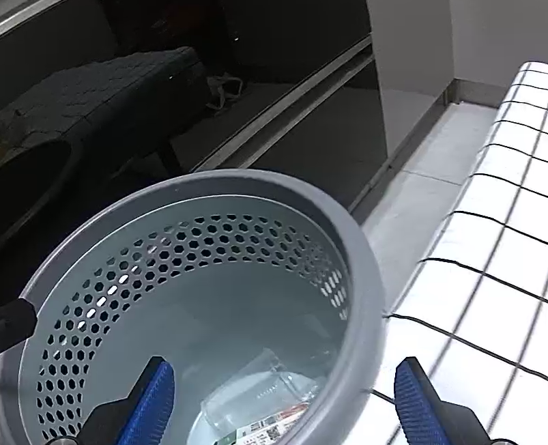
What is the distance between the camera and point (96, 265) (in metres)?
0.333

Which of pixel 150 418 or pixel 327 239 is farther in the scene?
pixel 327 239

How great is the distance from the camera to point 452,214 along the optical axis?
0.268m

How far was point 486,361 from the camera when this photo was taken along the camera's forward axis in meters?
0.183

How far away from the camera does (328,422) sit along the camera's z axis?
0.163 m

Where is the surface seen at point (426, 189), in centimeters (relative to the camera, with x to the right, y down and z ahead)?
(35.3, -8.3, 93.4)

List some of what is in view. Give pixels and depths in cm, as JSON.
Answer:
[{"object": "glossy black oven door", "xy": [144, 43], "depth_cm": 38.6}]

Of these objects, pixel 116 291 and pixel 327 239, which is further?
pixel 116 291

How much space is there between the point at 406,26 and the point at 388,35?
0.095 meters

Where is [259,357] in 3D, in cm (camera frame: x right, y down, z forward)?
(-1.6, 14.7, 44.4)

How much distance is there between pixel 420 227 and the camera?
0.850 metres

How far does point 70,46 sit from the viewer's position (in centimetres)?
32.7

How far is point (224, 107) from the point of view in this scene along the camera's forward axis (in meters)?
0.497

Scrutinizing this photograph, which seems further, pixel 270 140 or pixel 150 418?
pixel 270 140

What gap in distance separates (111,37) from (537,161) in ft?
1.285

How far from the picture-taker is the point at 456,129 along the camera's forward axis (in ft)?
3.573

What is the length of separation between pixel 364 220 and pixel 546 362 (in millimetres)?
731

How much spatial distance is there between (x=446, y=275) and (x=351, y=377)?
9.3 centimetres
